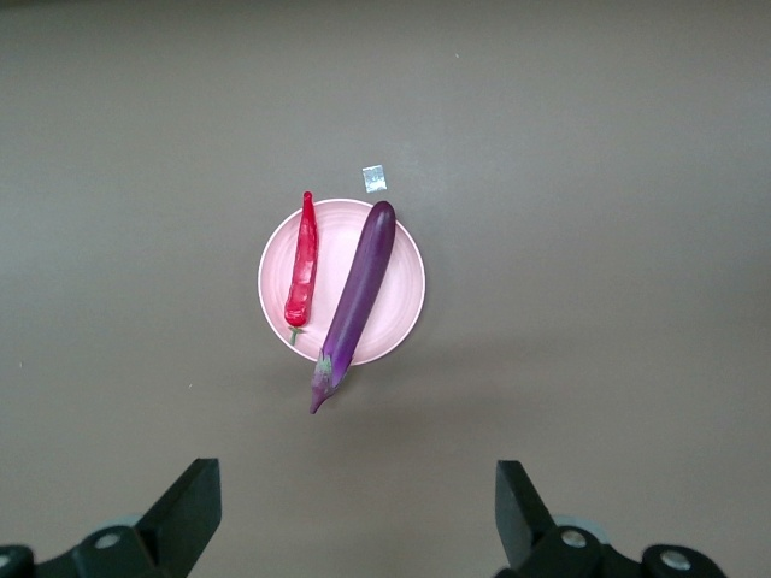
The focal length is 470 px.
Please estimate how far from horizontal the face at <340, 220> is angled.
14°
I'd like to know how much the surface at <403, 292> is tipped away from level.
14°
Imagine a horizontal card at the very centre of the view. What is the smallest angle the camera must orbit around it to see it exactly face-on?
5°
